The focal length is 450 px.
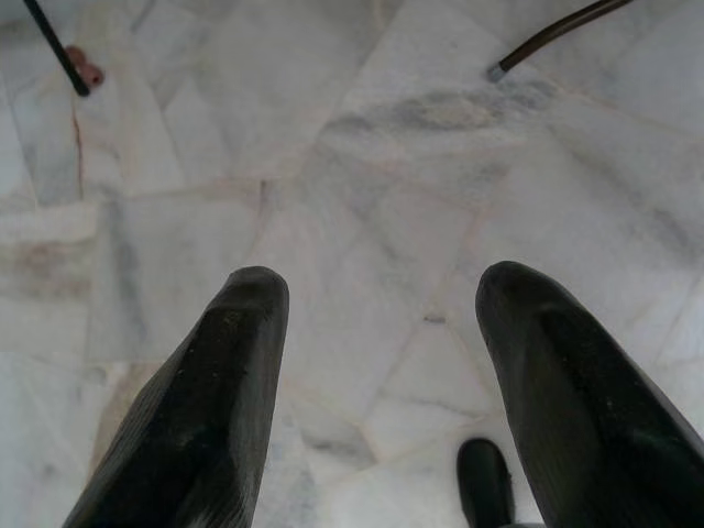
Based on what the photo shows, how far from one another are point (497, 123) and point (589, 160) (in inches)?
6.02

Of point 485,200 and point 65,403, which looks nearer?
point 485,200

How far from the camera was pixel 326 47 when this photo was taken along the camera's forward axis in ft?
2.78

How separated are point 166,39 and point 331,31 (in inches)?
13.82

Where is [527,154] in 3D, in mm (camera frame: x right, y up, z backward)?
(278, 182, -716)

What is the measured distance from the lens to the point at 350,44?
33.01 inches

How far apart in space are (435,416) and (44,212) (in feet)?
2.81

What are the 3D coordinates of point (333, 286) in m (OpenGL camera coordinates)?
(-0.033, -0.031, -0.737)

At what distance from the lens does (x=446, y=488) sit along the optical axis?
0.64 m

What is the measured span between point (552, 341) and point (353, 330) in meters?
0.65

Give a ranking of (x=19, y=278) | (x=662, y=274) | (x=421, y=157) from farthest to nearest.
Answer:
1. (x=19, y=278)
2. (x=421, y=157)
3. (x=662, y=274)

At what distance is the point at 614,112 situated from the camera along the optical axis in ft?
2.30

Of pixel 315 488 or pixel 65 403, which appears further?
pixel 65 403

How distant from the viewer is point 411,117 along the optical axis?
0.78 metres

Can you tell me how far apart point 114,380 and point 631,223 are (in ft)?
2.94

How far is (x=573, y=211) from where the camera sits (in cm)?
68.0

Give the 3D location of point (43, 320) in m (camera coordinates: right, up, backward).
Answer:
(-0.600, -0.101, -0.866)

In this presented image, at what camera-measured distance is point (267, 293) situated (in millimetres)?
81

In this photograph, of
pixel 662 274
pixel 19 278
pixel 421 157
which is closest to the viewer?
pixel 662 274

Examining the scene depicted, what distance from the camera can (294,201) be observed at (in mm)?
788

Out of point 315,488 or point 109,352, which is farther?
point 109,352

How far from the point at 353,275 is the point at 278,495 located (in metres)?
0.36

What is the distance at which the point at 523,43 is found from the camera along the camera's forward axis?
0.77m
